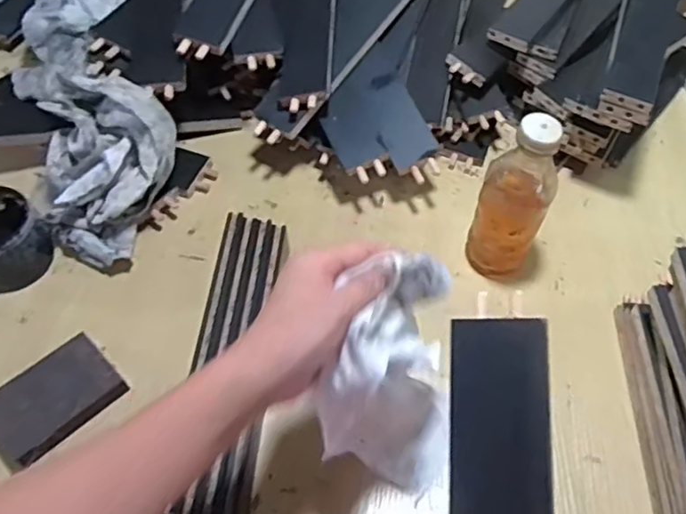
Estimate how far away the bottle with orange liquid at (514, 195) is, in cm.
63.0
